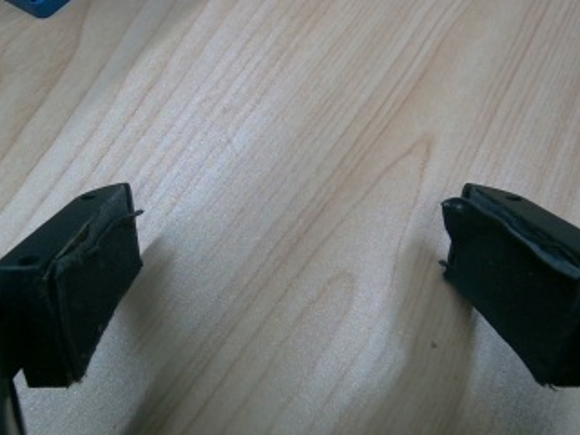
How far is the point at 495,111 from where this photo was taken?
125 millimetres

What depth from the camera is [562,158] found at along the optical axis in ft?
0.393

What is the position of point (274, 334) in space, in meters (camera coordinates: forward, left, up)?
(0.094, 0.004, -0.028)

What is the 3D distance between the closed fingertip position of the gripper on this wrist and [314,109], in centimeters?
4.2

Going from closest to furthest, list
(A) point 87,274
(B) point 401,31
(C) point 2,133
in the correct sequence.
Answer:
1. (A) point 87,274
2. (C) point 2,133
3. (B) point 401,31

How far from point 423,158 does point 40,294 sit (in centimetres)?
10.1

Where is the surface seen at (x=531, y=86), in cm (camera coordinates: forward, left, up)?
(13.0, -7.7, 4.2)

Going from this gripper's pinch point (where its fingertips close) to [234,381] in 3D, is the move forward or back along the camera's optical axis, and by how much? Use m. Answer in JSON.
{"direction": "back", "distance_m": 0.024}

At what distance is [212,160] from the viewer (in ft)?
0.370

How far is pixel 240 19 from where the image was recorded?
0.446 feet

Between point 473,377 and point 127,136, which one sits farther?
point 127,136

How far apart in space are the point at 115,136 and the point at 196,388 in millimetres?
75

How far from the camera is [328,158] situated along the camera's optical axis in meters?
0.115

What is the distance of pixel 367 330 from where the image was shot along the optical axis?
0.316 ft

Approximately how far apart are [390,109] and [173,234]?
0.248ft

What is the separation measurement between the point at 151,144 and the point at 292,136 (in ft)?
0.137

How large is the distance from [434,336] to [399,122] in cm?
6.3

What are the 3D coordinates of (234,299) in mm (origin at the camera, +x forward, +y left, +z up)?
(97, 14, -20)

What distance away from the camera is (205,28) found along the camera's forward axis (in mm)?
134

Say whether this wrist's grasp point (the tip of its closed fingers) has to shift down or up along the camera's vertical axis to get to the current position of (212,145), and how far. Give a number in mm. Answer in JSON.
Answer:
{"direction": "up", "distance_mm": 29}

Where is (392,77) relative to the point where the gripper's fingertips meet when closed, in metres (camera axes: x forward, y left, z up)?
(0.015, -0.030, 0.053)

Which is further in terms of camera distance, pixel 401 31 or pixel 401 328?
pixel 401 31

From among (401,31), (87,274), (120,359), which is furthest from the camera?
(401,31)

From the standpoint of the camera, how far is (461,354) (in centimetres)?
9.6

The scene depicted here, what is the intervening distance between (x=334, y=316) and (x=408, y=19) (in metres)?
0.108

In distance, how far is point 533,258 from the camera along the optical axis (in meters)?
0.064

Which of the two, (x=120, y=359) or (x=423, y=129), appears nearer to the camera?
(x=120, y=359)
